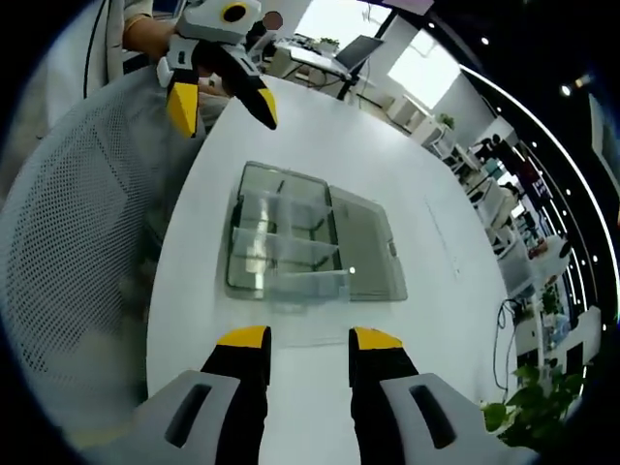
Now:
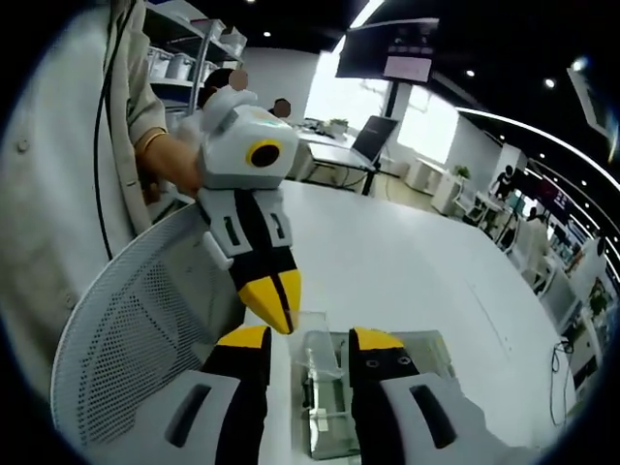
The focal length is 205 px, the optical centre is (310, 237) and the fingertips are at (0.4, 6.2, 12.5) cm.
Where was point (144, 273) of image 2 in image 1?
[107, 110]
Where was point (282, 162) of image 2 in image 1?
[246, 20]
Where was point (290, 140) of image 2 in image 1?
[254, 6]
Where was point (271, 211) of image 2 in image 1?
[241, 57]
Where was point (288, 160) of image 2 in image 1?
[251, 20]
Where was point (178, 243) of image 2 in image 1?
[138, 91]
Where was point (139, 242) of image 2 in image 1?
[108, 87]
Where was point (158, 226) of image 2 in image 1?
[127, 76]
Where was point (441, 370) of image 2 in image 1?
[382, 245]
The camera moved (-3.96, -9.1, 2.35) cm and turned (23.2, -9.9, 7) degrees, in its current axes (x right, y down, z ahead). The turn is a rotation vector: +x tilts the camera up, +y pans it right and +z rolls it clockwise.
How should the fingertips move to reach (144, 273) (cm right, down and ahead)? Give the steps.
Match in image 1: (107, 110)
Lens distortion: too large to triangulate
Estimated depth: about 15.5 cm
Right of the camera: about -16.7 cm
Down from the camera: about 3.7 cm
Offset = (right, down, depth) - fingertips = (-16.7, 3.7, 15.5) - (0.4, 6.2, 12.5) = (-17.1, -2.5, 3.0) cm
Would closing now pinch that exact spot? no
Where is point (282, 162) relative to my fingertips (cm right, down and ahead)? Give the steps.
Match in image 1: (246, 20)
Lens distortion: too large to triangulate
Estimated depth: about 15.8 cm
Right of the camera: about -2.3 cm
Down from the camera: about -6.1 cm
Offset = (right, down, depth) - fingertips = (-2.3, -6.1, 15.8) - (0.4, 6.2, 12.5) = (-2.7, -12.3, 3.3) cm
Would closing now pinch that exact spot? no
